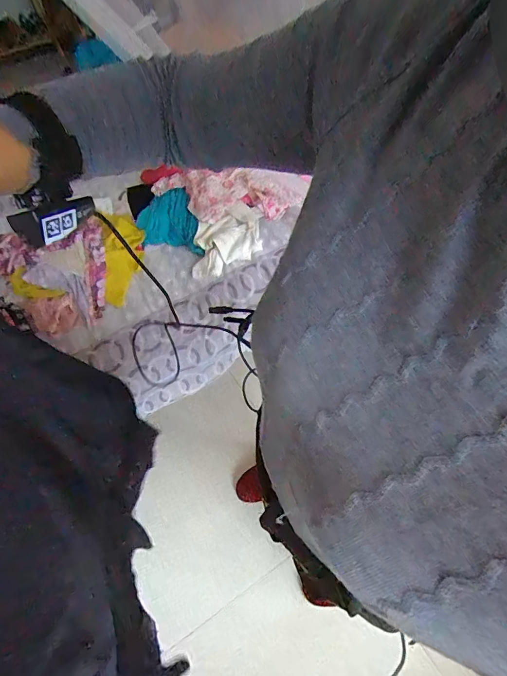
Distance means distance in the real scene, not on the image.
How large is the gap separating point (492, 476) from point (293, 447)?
0.352 ft

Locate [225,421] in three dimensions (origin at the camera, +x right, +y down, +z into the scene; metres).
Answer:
(-0.098, 0.294, 1.342)

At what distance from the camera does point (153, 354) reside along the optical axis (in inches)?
39.69

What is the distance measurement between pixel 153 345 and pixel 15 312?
0.406 m

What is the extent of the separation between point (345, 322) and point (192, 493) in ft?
4.024

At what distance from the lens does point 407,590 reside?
0.166 m

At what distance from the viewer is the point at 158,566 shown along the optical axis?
1164 millimetres

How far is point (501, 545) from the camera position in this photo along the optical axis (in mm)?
148

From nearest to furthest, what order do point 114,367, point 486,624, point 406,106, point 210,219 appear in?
point 486,624 < point 406,106 < point 114,367 < point 210,219

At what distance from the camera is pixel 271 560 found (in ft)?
3.961

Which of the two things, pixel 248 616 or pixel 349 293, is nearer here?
pixel 349 293

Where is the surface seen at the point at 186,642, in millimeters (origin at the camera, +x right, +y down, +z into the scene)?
(-184, 836, 1051)

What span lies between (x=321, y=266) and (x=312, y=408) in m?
0.083

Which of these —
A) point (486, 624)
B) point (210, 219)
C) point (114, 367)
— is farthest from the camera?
point (210, 219)

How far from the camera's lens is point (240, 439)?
133.0cm

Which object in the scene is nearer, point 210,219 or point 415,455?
point 415,455

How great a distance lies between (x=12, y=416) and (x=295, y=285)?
940mm

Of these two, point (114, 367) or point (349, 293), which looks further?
point (114, 367)

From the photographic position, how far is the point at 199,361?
3.526ft

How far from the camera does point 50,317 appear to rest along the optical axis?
1079 millimetres

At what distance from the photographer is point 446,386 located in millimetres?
172

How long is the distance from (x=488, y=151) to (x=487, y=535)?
159mm

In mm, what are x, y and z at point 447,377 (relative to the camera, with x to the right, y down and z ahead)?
(87, 18, 171)
